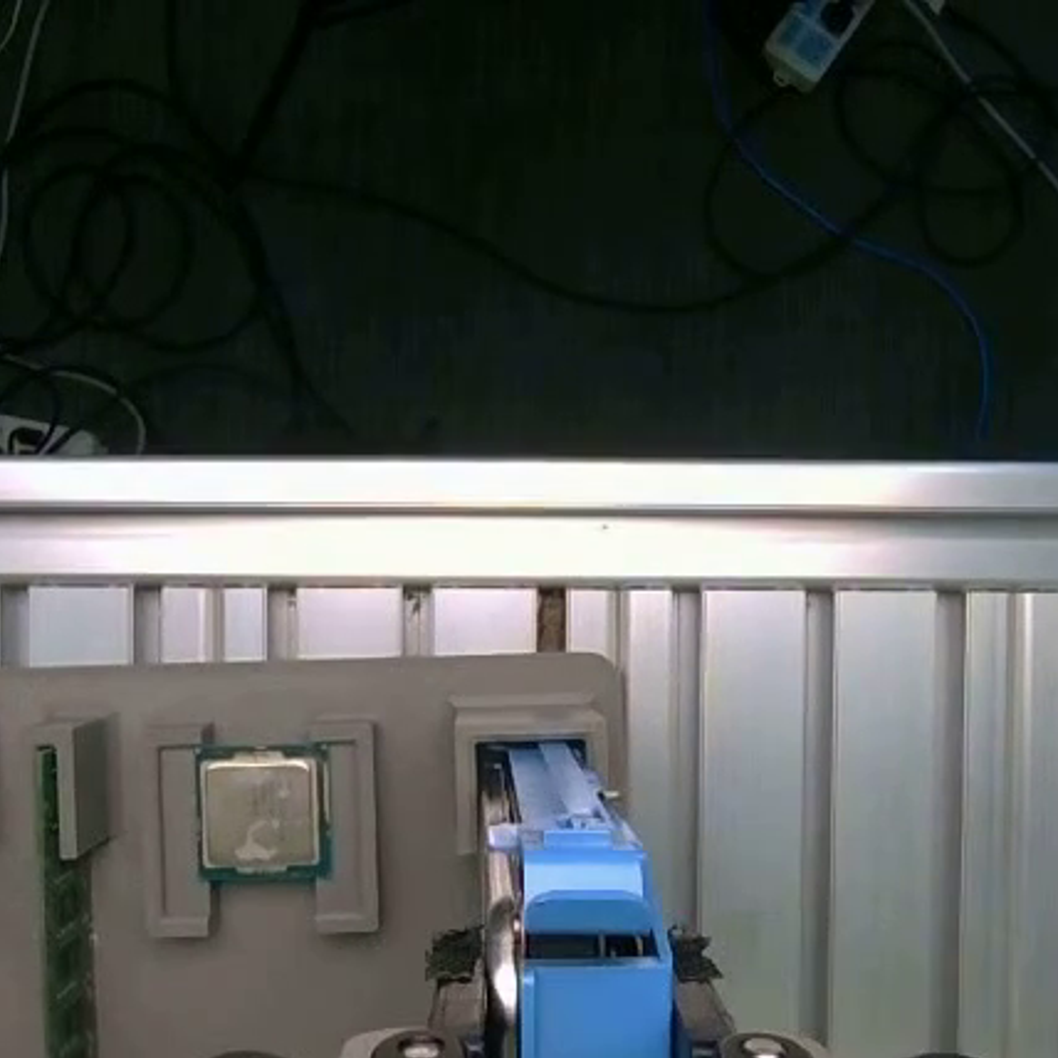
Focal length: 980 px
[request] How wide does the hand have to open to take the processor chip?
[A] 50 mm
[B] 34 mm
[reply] [B]
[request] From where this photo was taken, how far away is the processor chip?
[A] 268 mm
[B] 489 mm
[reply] [A]
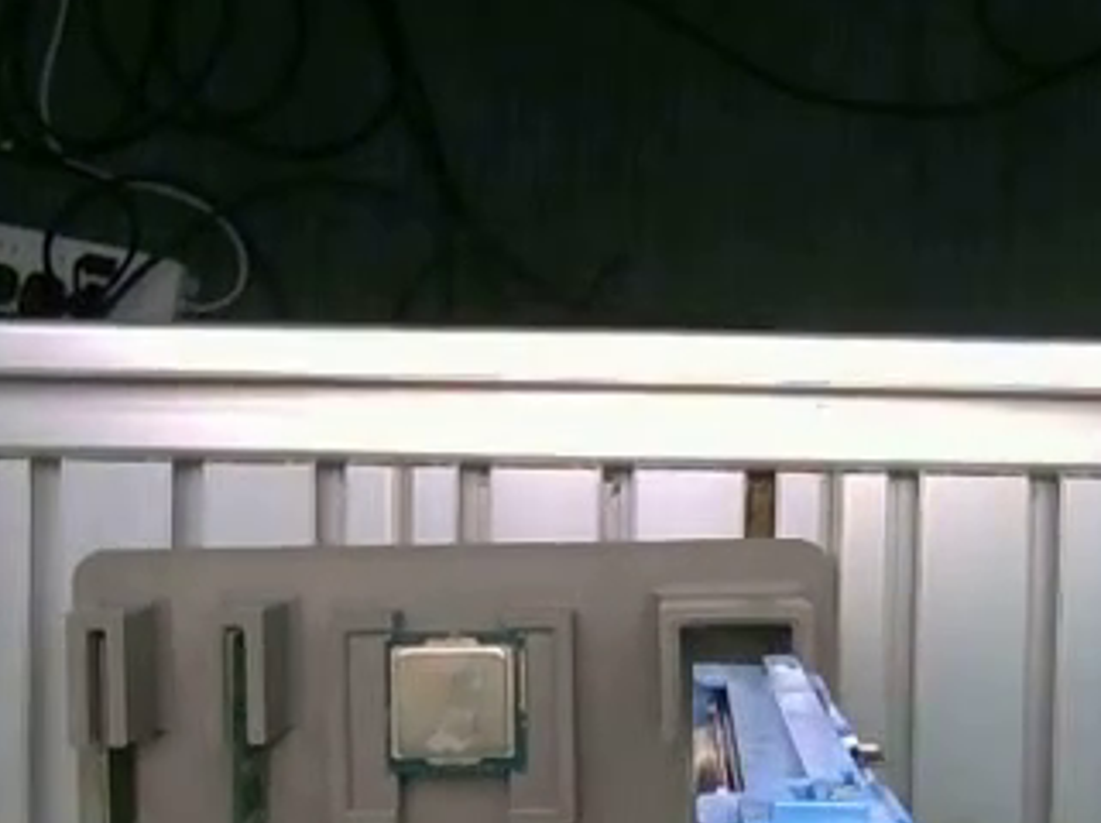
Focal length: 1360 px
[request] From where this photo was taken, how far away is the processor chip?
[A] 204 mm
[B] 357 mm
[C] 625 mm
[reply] [B]
